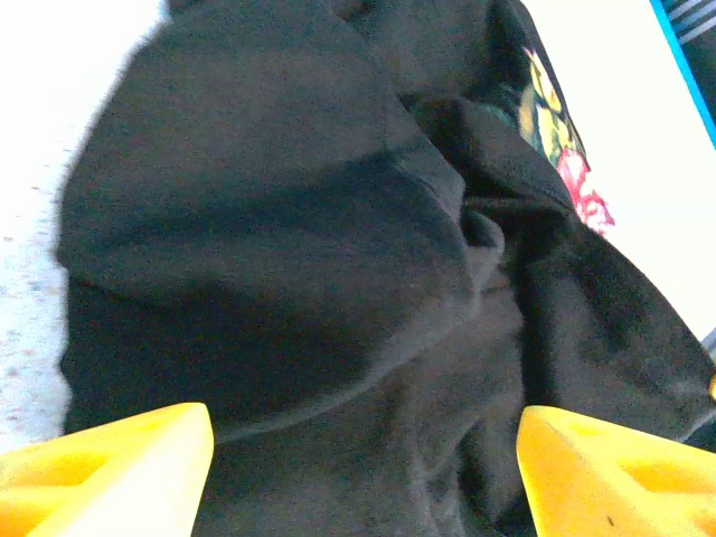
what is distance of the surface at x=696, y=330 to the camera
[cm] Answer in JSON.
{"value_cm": 41}
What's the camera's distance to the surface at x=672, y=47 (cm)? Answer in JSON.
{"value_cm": 56}
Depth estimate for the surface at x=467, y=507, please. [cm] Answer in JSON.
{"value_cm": 16}
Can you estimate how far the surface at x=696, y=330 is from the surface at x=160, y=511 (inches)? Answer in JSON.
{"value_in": 19}
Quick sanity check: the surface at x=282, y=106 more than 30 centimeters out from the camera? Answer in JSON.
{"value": false}
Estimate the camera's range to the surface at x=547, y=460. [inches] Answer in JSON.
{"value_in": 3}
